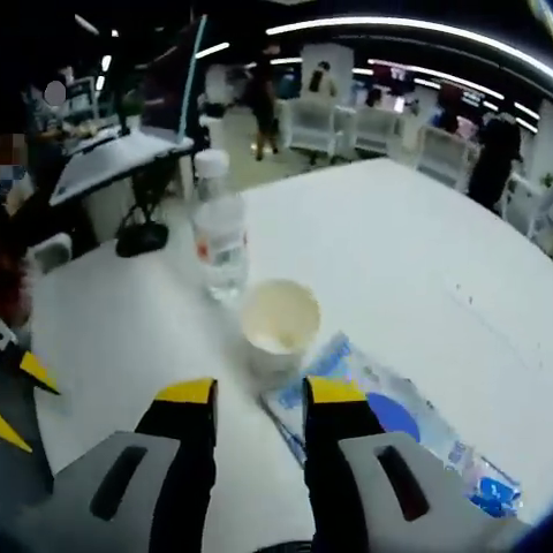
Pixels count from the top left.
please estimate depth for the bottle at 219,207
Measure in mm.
It's 219 millimetres away.
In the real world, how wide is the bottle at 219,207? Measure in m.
0.051 metres or so.
